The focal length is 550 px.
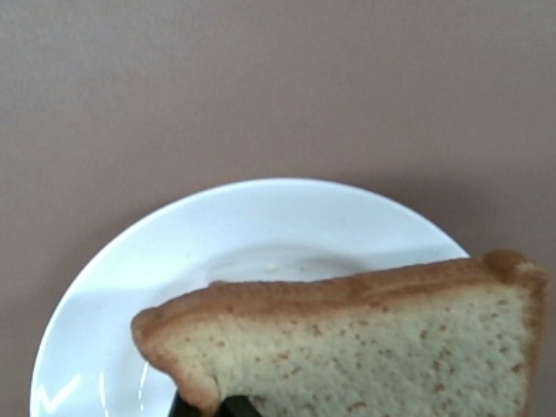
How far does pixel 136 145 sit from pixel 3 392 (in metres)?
0.144

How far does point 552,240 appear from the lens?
28.0 cm

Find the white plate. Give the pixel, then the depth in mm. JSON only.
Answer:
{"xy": [105, 334], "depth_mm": 244}

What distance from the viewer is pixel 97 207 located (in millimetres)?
256

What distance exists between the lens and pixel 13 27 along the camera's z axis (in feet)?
0.779

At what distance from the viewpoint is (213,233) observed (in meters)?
0.240

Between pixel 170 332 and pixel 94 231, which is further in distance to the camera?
pixel 94 231

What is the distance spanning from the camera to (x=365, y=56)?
0.254 meters

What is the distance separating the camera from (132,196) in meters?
0.257

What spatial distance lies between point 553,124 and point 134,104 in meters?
0.199

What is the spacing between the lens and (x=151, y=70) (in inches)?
9.71

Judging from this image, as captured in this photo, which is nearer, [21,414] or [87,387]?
[87,387]

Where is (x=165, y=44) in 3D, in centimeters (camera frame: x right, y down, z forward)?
(-5.1, -7.3, 24.5)

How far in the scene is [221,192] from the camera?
9.16 inches

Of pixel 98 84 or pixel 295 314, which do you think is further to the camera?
pixel 98 84

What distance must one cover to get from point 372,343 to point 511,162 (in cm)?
15.9

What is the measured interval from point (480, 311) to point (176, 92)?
0.161 meters

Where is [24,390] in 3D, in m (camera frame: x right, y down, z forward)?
(-0.129, 0.093, 0.270)
